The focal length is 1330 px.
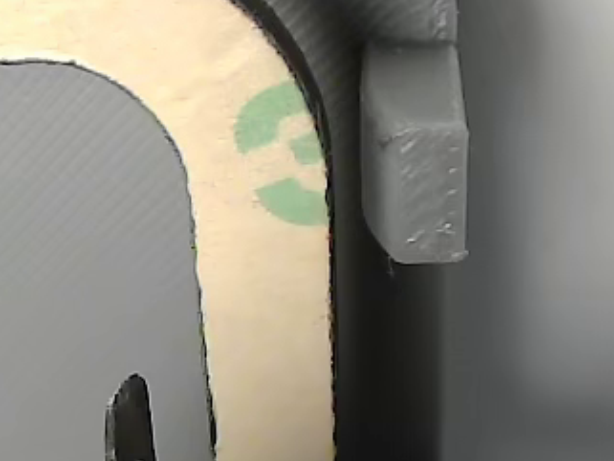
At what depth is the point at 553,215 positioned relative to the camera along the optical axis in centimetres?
18.5

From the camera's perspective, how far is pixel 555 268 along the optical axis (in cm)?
18.9

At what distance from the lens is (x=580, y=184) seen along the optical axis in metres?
0.182

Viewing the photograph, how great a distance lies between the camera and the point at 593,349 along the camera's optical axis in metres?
0.195

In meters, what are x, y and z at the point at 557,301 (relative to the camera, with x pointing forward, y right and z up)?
(0.191, 0.037, -0.010)

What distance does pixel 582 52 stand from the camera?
173 millimetres

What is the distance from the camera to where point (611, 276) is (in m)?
0.189

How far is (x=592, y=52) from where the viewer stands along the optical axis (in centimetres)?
17.3

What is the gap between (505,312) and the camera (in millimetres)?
192

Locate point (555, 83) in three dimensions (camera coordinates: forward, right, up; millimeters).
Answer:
(175, 33, 20)

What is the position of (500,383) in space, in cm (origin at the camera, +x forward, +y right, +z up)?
(19.8, 2.9, -2.3)

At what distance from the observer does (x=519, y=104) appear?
0.177 meters
